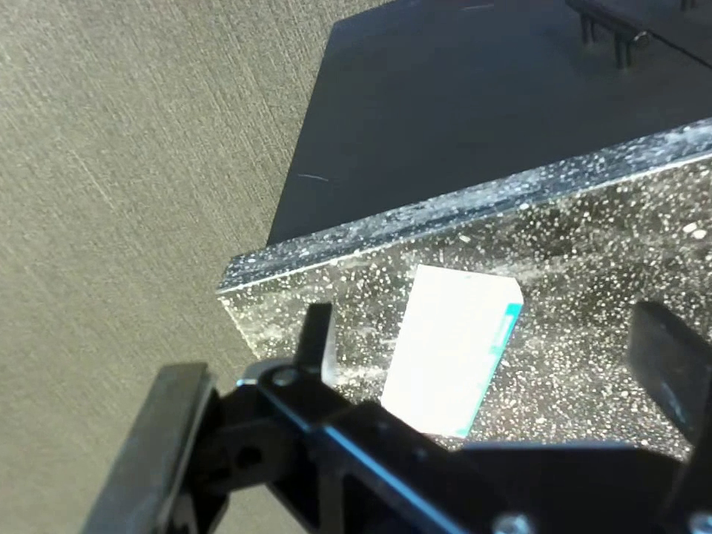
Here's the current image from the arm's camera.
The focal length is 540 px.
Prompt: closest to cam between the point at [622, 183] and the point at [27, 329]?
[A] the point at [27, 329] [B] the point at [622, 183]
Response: [B]

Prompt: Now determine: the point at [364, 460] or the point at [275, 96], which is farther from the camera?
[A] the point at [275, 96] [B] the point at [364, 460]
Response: [A]

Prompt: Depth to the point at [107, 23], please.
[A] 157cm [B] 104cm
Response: [B]

